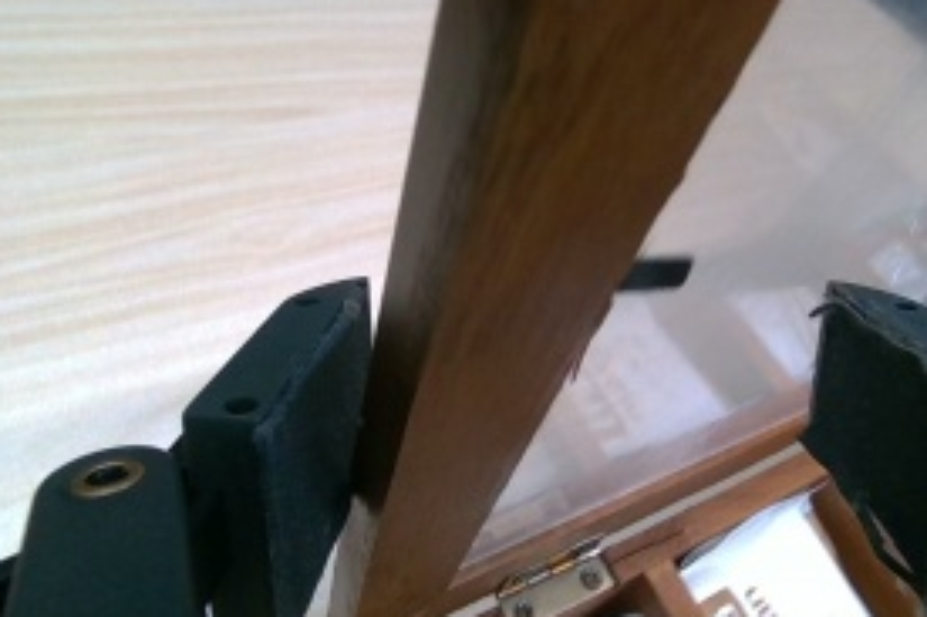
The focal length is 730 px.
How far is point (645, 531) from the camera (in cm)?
15.5
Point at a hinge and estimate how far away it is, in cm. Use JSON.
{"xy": [567, 578], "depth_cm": 14.6}
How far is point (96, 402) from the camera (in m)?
0.192
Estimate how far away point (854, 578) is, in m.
0.177
